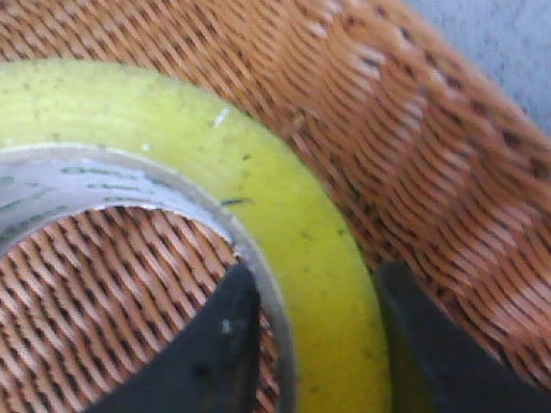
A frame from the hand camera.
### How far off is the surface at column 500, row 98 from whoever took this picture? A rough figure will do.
15 centimetres.

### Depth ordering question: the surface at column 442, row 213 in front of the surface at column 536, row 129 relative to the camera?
No.

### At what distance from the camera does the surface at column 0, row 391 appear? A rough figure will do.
22 centimetres.

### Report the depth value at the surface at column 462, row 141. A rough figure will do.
16 centimetres.

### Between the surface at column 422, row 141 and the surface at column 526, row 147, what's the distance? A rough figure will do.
3 centimetres.

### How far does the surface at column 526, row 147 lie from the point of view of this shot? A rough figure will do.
15 centimetres.

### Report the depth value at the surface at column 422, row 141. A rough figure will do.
17 centimetres.

